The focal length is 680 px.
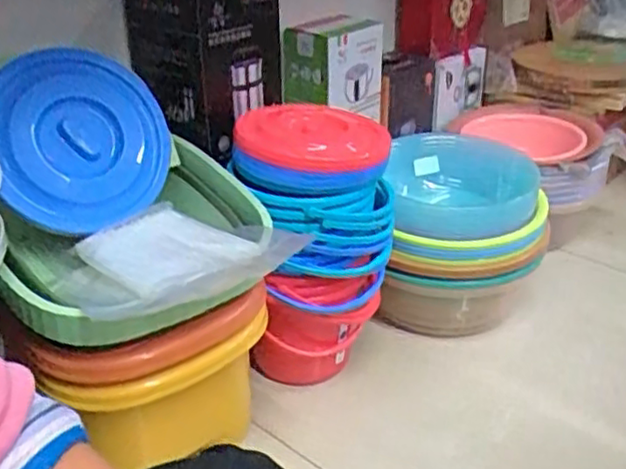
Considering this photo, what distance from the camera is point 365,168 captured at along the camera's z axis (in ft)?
3.103

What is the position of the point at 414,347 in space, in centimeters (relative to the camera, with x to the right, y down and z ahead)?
(18.8, 20.8, 125.9)

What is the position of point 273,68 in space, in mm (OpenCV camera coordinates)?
(-63, -263, 1087)

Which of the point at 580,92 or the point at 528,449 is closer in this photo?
the point at 528,449

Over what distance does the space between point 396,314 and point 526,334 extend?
0.250 m

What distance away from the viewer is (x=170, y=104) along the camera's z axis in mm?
1047

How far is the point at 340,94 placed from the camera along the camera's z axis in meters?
1.445

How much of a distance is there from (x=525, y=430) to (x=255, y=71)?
0.738m

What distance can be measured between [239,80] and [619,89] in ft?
3.312

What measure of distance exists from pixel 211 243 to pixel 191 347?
132 millimetres

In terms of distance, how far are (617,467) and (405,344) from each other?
15.60 inches

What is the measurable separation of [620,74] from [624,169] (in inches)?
17.39

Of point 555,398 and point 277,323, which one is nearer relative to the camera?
point 277,323

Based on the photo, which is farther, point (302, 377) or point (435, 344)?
point (435, 344)

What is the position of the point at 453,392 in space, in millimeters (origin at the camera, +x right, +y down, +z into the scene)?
(249, 281, 1211)

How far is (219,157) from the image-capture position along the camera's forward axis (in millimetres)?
1034

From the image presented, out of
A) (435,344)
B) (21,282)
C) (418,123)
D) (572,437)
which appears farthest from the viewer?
(418,123)

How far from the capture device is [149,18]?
40.41 inches

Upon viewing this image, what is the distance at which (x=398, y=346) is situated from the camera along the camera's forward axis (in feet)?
4.096

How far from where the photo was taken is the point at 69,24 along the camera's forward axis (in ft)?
3.427

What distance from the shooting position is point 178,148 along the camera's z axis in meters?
1.021

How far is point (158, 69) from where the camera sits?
40.80 inches

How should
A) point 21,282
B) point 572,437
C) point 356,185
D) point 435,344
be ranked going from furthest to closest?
point 435,344 > point 572,437 > point 356,185 > point 21,282
